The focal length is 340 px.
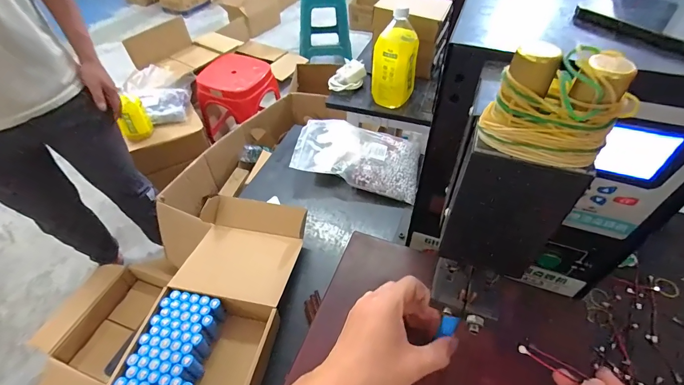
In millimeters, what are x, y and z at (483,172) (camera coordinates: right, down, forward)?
(143, -20, 350)

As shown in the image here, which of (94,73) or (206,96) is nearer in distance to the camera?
(94,73)

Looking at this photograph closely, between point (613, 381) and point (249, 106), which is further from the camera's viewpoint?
point (249, 106)

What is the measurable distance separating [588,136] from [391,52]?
1.904ft

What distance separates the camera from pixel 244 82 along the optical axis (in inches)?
57.23

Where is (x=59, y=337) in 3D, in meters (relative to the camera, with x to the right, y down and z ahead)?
(-0.770, 0.394, 0.938)

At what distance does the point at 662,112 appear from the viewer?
27.3 cm

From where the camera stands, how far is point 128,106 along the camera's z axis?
1.210 m

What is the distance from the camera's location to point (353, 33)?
248.1cm

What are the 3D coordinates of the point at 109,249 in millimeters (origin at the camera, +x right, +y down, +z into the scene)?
(-817, 199, 1213)

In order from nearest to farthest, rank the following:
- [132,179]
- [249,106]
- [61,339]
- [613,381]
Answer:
[613,381], [61,339], [132,179], [249,106]

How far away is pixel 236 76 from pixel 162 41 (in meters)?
0.528

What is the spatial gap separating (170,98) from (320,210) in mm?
1132

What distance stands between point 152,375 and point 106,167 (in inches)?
31.26

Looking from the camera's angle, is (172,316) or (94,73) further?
(94,73)

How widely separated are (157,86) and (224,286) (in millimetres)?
1307

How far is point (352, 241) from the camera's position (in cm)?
44.5

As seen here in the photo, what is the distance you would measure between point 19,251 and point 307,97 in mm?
1360

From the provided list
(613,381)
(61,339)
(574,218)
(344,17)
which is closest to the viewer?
(613,381)

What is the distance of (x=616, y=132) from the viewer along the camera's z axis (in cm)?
30.1

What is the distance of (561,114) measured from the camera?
17.8cm

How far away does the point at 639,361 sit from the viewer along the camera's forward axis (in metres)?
0.461

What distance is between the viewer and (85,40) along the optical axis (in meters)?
0.857
